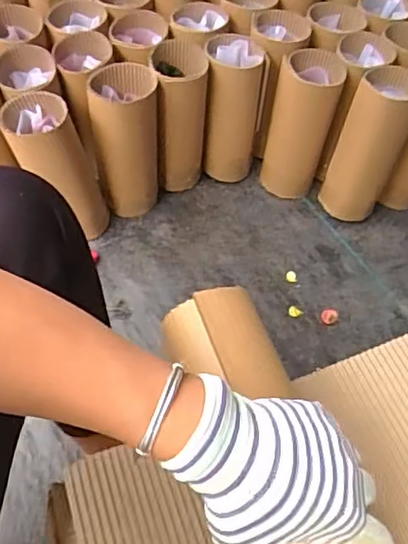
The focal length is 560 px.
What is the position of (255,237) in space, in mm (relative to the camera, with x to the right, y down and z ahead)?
(87, -59, 950)

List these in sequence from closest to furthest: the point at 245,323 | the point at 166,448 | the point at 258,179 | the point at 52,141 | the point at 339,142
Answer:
the point at 166,448 < the point at 245,323 < the point at 52,141 < the point at 339,142 < the point at 258,179

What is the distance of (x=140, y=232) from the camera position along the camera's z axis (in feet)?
3.08

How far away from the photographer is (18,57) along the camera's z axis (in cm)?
82.0

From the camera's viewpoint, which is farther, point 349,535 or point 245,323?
point 245,323

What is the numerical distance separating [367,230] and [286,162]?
0.18 m

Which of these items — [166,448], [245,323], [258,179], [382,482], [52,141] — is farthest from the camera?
[258,179]

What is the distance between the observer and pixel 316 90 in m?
0.82

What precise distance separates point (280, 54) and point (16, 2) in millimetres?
427

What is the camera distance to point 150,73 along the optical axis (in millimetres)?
803

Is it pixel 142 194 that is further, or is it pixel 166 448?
pixel 142 194

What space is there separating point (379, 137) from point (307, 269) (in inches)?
9.32

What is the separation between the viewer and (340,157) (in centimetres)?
88.6

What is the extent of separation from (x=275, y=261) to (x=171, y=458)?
0.64 m

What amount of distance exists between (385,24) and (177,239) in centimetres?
48.5

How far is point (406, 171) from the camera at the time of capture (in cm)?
88.0

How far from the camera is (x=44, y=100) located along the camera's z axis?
0.76 meters

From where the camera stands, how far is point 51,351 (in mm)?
301

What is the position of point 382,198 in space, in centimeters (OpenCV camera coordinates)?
(30.3, -12.5, 94.7)

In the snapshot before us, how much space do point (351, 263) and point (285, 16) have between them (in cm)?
40.9

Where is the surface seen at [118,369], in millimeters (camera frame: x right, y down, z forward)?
(-46, 52, 311)

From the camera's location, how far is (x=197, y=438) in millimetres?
313

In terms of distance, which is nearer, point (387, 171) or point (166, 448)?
point (166, 448)
